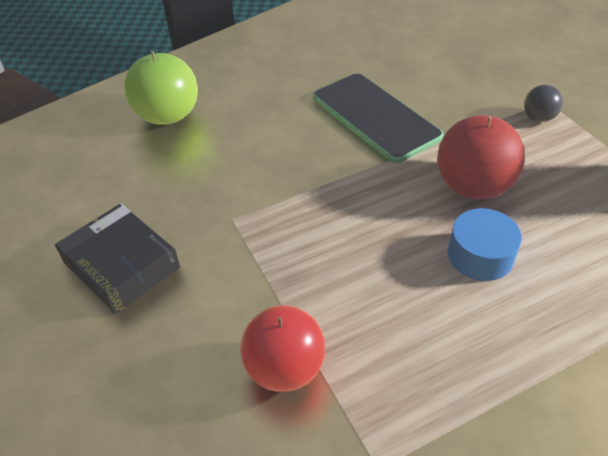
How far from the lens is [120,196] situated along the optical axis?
24.27 inches

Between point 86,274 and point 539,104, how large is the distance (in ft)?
1.607

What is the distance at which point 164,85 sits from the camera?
0.641 metres

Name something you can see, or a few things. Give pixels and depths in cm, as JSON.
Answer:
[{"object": "cylinder", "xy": [484, 244], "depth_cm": 51.6}, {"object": "ball", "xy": [543, 103], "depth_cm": 64.7}, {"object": "phone", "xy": [378, 118], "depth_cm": 67.6}]

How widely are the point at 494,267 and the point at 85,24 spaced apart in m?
2.555

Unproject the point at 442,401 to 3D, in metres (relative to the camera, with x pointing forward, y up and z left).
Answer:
(0.455, -0.131, -0.104)

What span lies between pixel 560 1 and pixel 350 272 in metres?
0.584

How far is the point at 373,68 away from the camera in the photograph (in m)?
0.759

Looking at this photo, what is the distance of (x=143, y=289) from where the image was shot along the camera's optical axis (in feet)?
1.731

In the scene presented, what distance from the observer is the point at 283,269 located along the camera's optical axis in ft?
1.788

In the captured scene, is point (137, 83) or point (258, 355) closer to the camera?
point (258, 355)

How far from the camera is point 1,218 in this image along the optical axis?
0.600m

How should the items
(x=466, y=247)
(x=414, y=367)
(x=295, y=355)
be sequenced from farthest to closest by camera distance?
(x=466, y=247), (x=414, y=367), (x=295, y=355)

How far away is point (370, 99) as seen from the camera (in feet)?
2.299

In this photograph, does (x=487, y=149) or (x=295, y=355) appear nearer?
(x=295, y=355)

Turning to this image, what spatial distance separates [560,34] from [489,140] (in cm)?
35.6

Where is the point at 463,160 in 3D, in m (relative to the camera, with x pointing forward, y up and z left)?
(0.551, 0.062, -0.146)

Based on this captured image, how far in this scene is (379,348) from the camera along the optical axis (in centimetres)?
48.7
